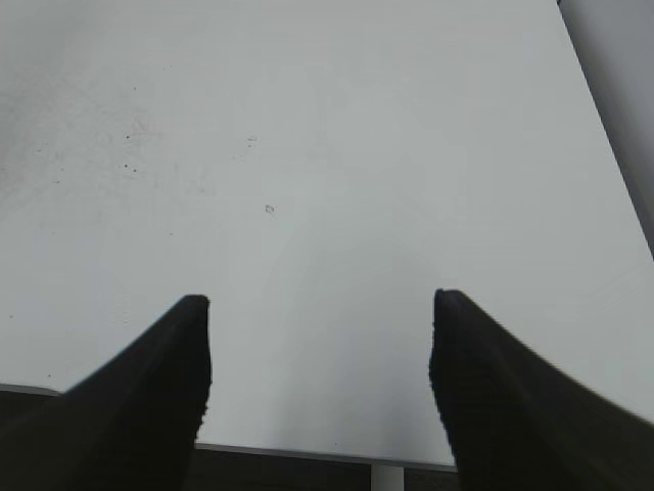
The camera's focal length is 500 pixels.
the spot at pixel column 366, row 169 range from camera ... 44.7 cm
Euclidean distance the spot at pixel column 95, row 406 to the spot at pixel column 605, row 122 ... 58.8 cm
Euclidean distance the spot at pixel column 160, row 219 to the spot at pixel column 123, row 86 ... 17.1 cm
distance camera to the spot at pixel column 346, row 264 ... 38.7 cm
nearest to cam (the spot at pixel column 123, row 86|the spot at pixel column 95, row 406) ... the spot at pixel column 95, row 406
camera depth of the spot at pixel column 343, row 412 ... 32.2 cm
